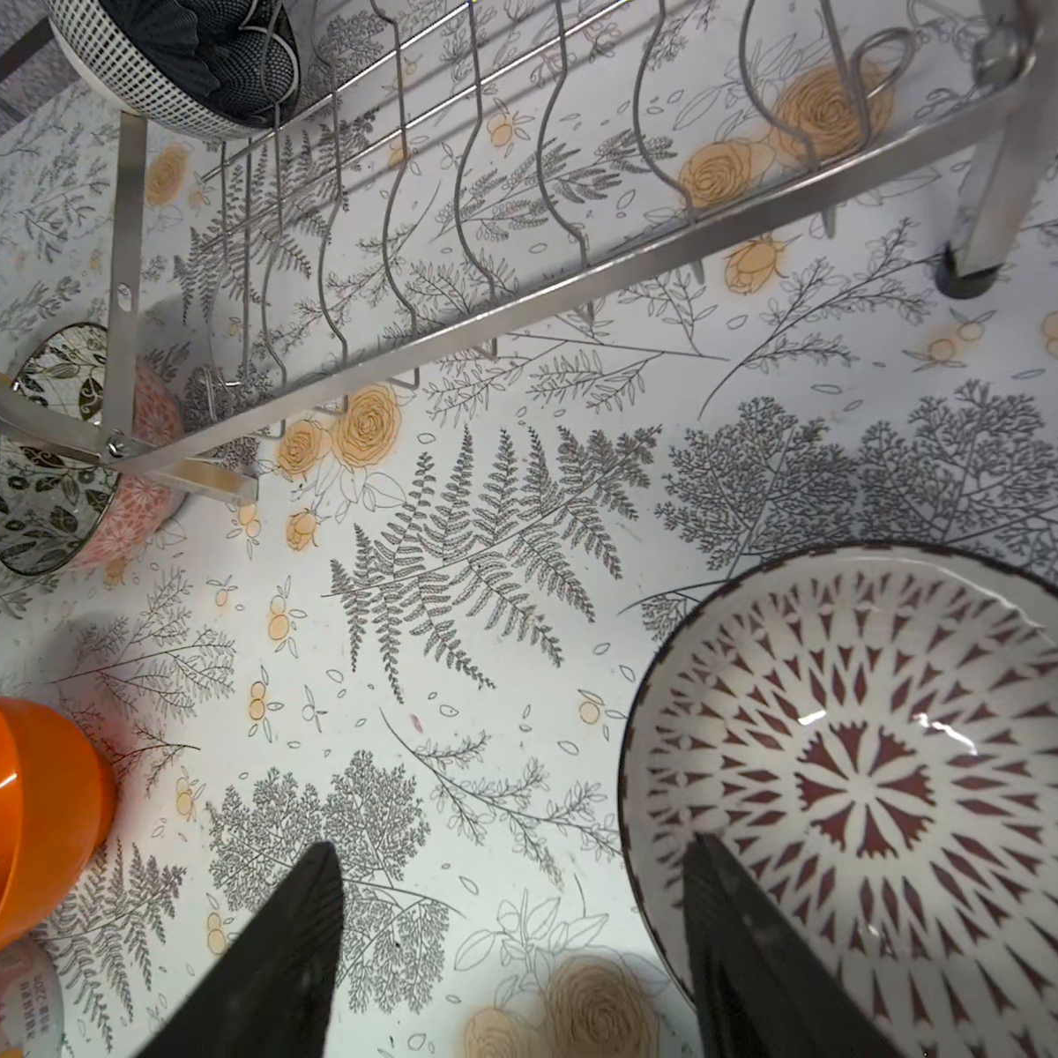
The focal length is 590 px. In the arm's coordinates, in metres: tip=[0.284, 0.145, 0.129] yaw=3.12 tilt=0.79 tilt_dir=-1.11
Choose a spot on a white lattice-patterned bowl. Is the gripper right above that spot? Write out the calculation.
White lattice-patterned bowl: at (935, 796)
Where the gripper would land: (616, 798)
Offset right in the image ~ 0.076 m
Offset up in the image ~ 0.000 m
Image right, in the arm's axes = (cos(yaw), sin(yaw)) = (cos(3.12), sin(3.12)) = (-1.000, 0.022)
Image up, in the arm's axes = (-sin(yaw), cos(yaw)) = (-0.022, -1.000)
Move = offset right * image right + offset up * image up = 0.076 * (-1.000, 0.022) + 0.000 * (-0.022, -1.000) = (-0.076, 0.002) m
Goal = tip + move = (0.284, 0.145) + (-0.076, 0.002) = (0.208, 0.147) m
Distance to move = sqrt((-0.076)**2 + 0.002**2) = 0.076 m
Lined up (within 0.02 m)? 0.076 >= 0.02, so no
